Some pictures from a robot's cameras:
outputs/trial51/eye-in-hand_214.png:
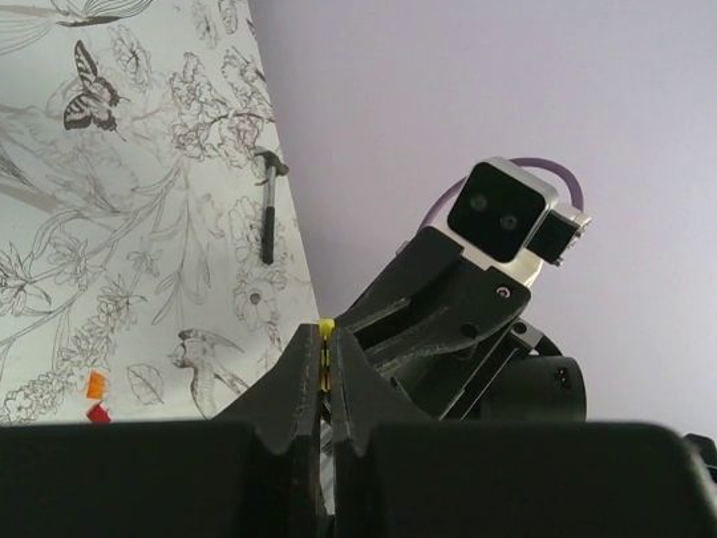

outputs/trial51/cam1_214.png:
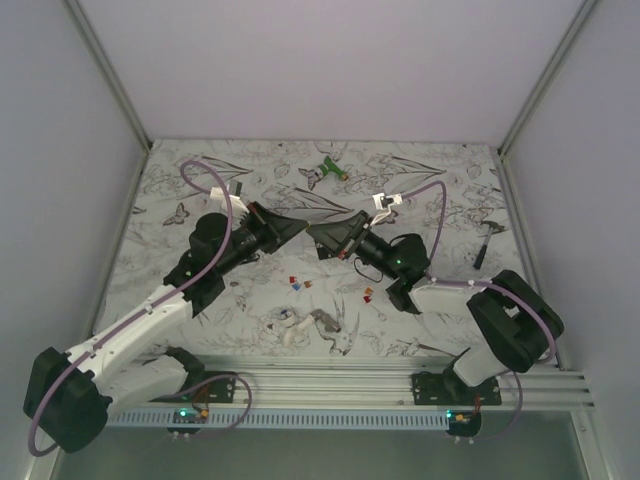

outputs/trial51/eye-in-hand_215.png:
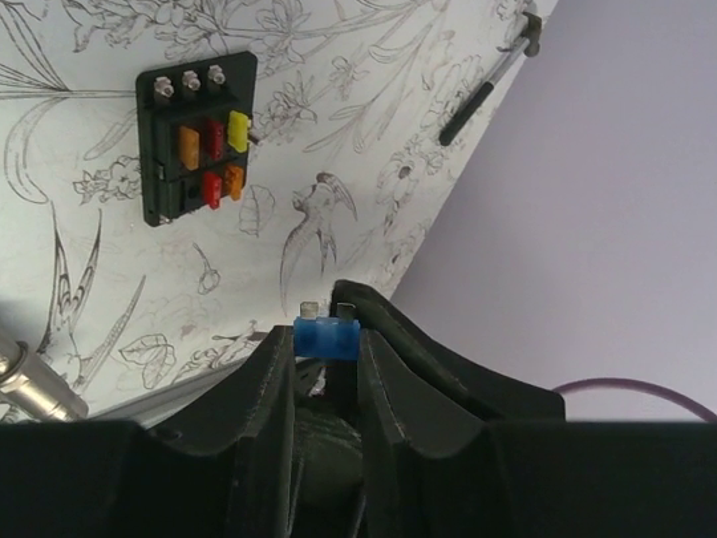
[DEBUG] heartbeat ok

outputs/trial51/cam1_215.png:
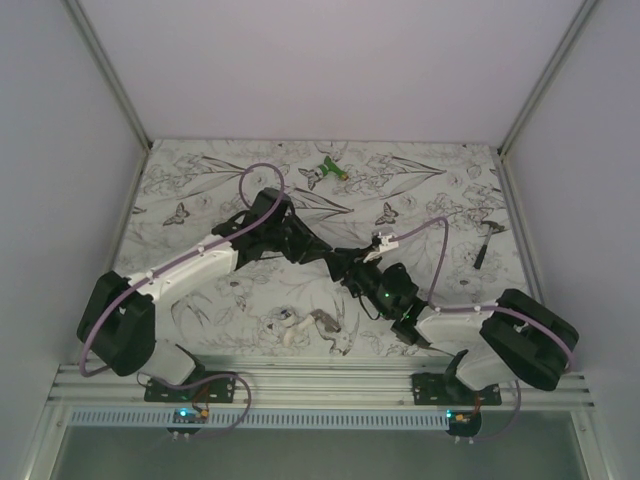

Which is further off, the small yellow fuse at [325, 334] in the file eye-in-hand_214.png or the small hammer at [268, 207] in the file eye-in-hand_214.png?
The small hammer
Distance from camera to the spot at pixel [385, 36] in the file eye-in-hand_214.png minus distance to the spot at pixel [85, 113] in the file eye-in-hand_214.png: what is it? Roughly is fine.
~12 inches
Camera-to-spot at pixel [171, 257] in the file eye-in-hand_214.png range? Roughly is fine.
~20 inches
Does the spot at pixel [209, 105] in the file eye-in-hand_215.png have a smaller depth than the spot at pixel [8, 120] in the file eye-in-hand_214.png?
Yes
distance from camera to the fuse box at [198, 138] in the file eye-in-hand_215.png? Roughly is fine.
~9 inches
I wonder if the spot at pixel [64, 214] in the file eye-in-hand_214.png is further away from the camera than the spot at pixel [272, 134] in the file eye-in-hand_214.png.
No
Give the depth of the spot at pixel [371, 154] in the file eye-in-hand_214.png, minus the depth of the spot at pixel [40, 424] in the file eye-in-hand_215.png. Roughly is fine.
29 inches
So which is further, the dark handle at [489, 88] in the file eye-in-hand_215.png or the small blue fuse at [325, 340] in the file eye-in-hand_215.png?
The dark handle
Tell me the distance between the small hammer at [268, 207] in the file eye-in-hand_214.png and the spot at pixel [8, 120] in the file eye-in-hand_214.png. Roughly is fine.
~14 inches
